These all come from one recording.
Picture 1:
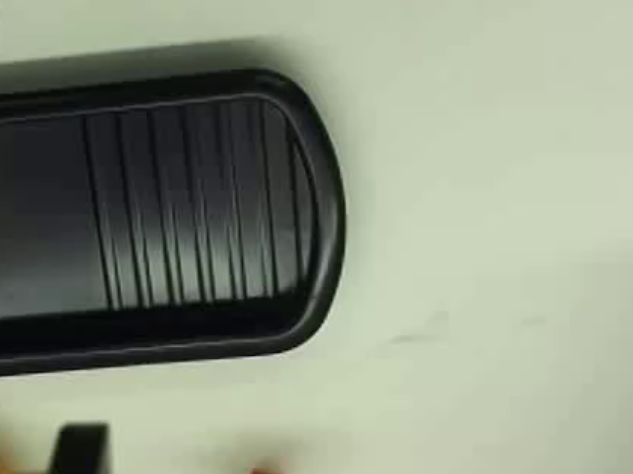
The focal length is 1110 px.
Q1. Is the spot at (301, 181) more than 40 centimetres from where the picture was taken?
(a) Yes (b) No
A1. a

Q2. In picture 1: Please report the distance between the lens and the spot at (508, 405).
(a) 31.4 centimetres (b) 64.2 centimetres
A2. b

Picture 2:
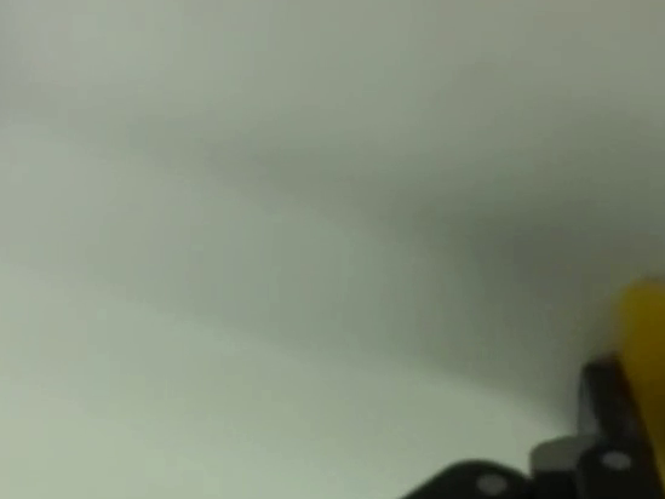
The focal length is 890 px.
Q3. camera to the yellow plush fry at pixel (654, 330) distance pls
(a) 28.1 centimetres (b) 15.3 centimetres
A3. b

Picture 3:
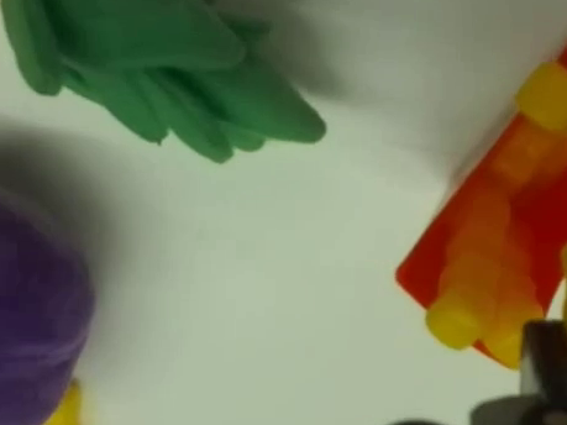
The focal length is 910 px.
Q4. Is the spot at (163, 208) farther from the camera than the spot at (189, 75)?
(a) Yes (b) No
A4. a

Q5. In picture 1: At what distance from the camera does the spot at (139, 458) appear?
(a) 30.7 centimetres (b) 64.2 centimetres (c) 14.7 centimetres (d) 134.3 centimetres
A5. b

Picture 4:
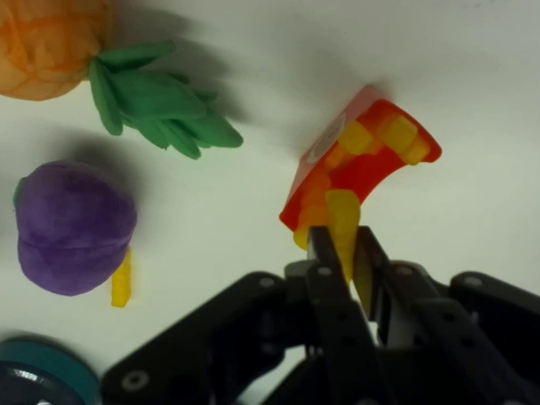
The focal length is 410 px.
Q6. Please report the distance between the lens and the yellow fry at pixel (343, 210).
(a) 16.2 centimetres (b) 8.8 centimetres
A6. a

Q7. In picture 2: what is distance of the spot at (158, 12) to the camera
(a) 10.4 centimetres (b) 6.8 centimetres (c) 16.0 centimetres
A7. c

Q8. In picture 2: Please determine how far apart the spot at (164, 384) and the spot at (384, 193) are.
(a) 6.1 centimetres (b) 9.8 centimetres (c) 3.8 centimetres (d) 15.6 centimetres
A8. a

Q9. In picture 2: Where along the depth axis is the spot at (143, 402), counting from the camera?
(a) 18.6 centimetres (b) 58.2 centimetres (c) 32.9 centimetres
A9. a

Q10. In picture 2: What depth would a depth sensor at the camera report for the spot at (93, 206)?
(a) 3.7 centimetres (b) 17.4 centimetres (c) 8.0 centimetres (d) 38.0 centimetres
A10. b

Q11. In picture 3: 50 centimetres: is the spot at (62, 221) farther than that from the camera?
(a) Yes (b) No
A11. b

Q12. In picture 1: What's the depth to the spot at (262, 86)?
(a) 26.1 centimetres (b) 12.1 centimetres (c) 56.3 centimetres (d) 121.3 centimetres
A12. c

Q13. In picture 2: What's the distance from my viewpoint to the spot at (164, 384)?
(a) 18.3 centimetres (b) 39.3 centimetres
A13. a

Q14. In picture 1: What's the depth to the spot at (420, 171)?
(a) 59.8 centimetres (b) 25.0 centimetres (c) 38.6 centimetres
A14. a

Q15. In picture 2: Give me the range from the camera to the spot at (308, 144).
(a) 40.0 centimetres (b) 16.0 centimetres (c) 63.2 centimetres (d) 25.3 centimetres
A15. b

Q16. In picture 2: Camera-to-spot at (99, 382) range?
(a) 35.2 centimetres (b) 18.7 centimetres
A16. b

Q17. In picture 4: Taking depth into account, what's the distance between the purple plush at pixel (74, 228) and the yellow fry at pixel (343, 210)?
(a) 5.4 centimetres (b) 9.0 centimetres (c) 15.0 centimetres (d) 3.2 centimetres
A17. c

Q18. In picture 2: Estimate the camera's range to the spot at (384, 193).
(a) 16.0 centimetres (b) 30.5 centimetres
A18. a

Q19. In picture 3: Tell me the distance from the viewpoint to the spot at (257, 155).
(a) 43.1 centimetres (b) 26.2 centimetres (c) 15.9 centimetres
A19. b

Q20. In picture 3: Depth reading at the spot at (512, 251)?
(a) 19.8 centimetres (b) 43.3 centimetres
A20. a

